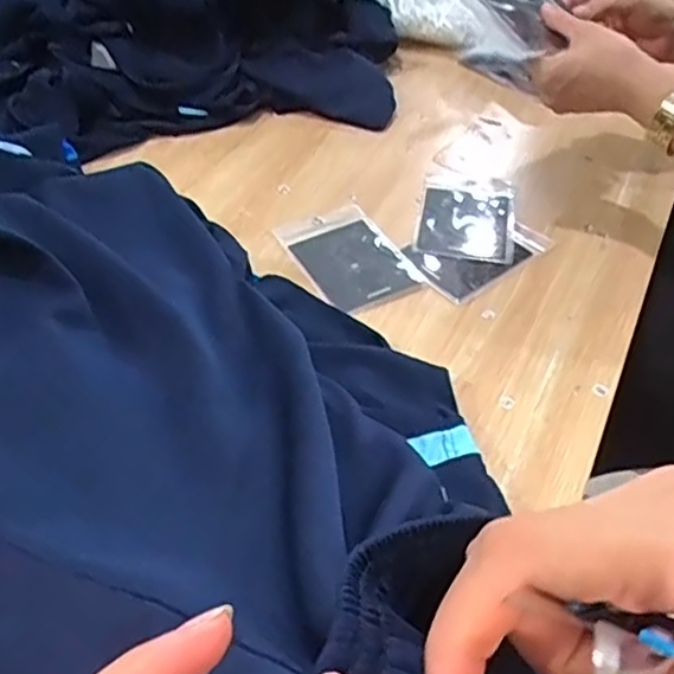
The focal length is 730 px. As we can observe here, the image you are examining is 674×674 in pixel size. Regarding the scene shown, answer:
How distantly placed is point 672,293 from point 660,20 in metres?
0.265

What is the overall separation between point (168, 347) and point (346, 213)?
12.95 inches

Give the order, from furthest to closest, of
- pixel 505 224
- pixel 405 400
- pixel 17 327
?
1. pixel 505 224
2. pixel 405 400
3. pixel 17 327

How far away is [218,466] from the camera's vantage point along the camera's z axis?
1.125 feet

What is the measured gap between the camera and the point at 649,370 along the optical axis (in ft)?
2.034

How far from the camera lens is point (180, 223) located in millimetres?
488

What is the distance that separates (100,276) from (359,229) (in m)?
0.310

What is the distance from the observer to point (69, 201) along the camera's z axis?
446 mm

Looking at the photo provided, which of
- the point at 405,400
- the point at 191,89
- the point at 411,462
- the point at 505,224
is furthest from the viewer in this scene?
the point at 191,89

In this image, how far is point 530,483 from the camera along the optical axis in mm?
497

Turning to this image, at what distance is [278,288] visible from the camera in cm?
60.4

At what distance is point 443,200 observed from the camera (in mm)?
707

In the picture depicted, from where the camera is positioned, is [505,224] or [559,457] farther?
[505,224]

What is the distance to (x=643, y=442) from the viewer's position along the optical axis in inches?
25.63

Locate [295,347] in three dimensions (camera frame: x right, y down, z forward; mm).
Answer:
(-25, 6, 435)

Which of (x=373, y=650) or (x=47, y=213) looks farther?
(x=47, y=213)

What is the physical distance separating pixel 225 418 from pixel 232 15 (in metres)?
0.582

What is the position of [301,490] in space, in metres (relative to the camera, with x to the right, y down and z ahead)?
(-0.016, 0.070, 0.332)

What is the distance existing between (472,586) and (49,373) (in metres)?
0.259

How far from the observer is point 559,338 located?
0.596m

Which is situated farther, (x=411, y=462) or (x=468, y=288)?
(x=468, y=288)

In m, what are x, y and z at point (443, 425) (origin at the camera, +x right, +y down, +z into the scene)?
(0.073, 0.061, 0.500)

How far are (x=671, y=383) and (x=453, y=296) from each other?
0.649 feet
